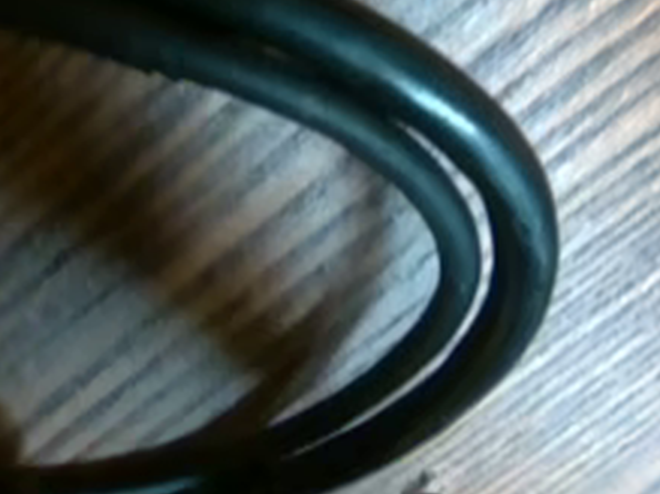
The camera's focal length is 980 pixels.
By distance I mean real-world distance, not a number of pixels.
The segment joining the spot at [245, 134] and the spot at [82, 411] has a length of 33 millimeters.
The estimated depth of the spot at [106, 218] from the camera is 81 millimeters.
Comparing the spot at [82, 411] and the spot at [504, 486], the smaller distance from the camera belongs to the spot at [82, 411].
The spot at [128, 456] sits 100 millimeters from the camera.
